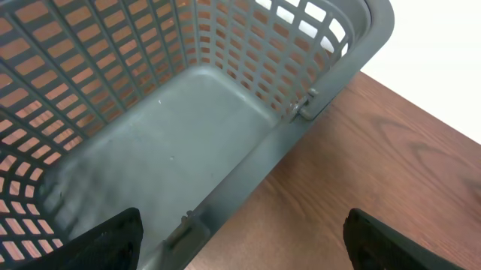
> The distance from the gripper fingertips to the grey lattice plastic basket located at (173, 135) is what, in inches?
Roughly 13.7 in
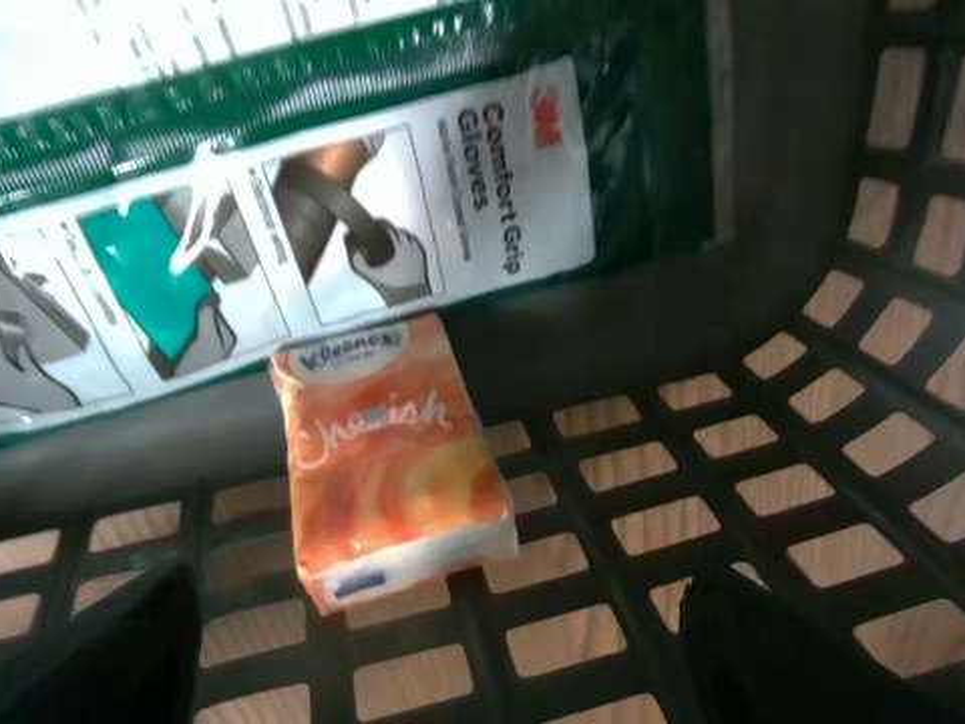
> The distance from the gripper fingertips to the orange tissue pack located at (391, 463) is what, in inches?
Roughly 2.5 in
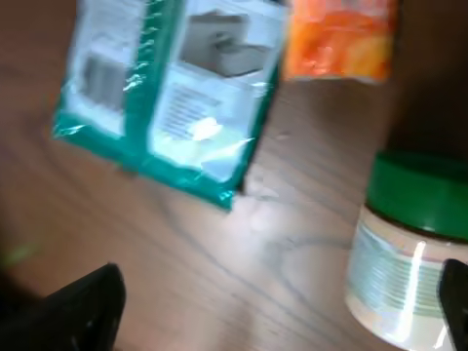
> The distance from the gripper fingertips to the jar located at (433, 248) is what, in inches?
Roughly 2.9 in
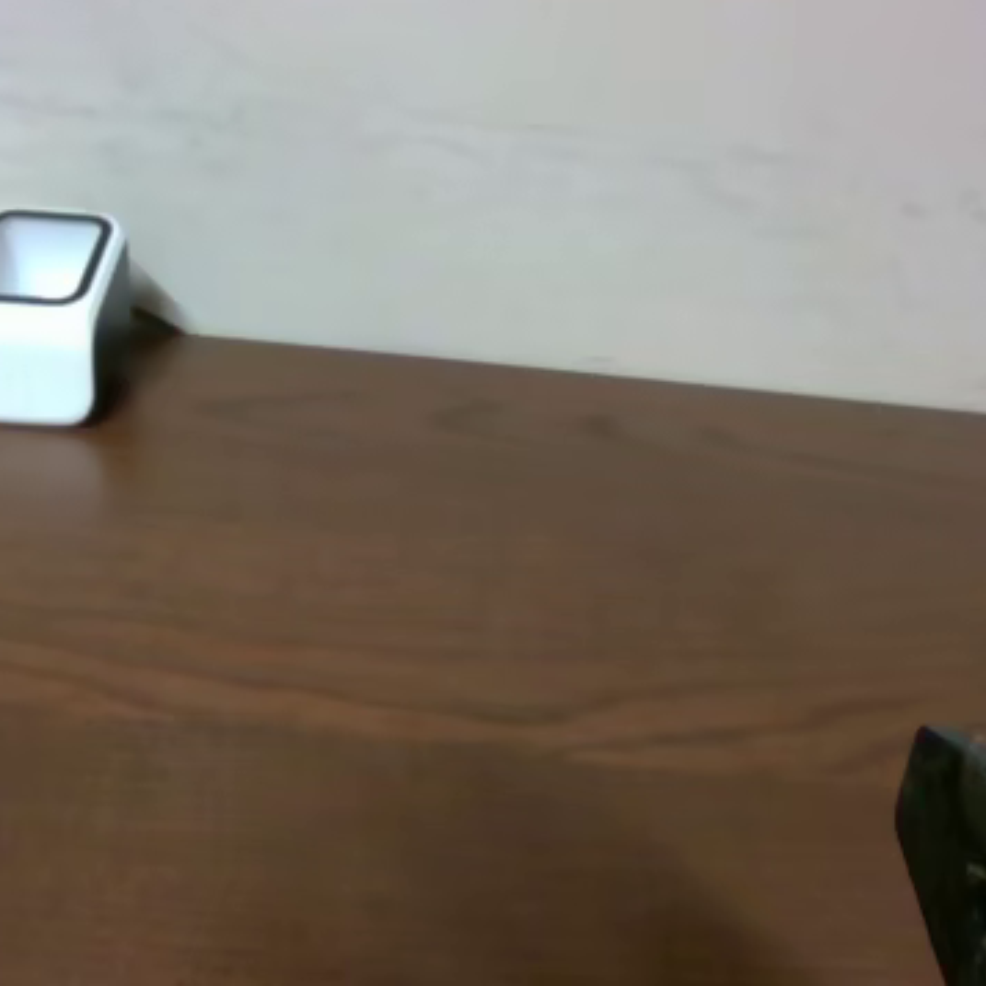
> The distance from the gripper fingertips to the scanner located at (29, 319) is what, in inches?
Roughly 16.9 in
